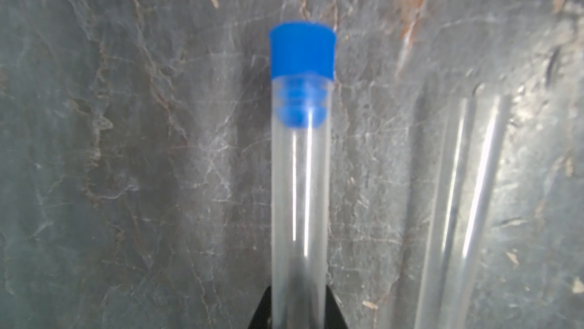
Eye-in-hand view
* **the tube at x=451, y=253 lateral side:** Right
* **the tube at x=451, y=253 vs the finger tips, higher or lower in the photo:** Higher
